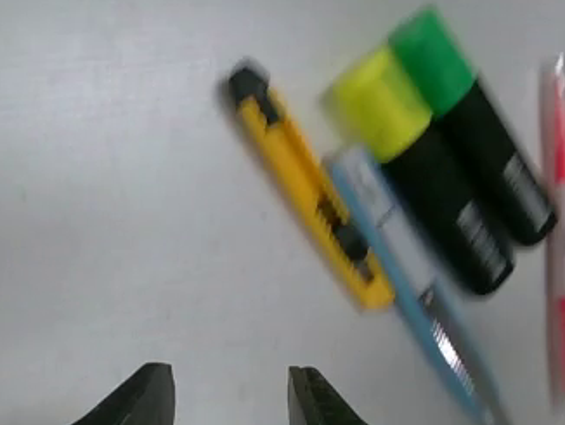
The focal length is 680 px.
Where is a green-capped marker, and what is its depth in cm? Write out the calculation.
Position in the image: (467, 120)
Endpoints: (409, 21), (538, 241)
Size in the image = √((538 - 409)² + (241 - 21)²) = 255 px
Real size ≈ 10.3 cm
Distance from the camera = focal length × real size / size in the image = 680 × 10.3 / 255 = 27.5 cm
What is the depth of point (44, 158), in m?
0.209
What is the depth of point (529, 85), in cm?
28.5
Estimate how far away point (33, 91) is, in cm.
20.6
